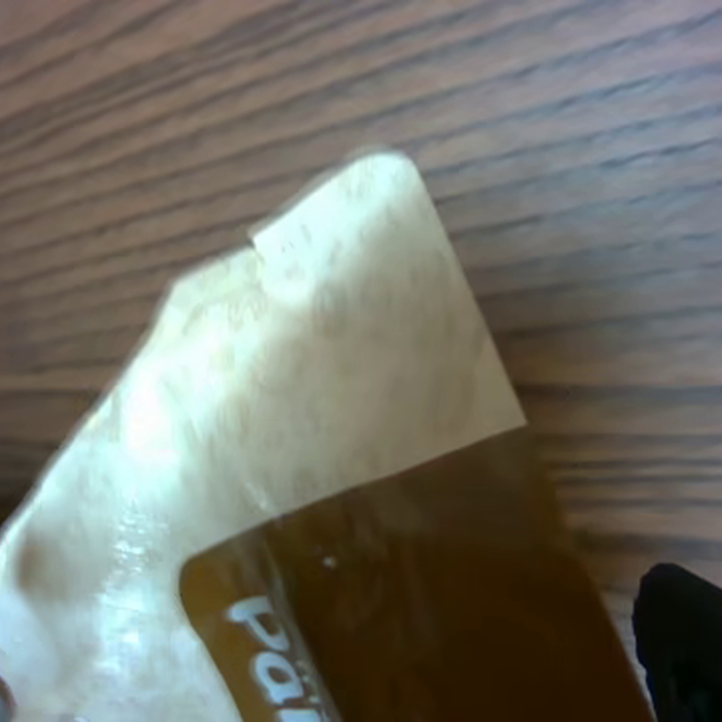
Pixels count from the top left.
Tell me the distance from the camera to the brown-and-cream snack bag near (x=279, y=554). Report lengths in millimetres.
From where the picture was taken, the brown-and-cream snack bag near (x=279, y=554) is about 152 millimetres away.
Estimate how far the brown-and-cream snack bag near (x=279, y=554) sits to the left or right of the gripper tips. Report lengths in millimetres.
Centering the tool tip on the brown-and-cream snack bag near (x=279, y=554) calls for a sideways translation of 11 millimetres to the left.
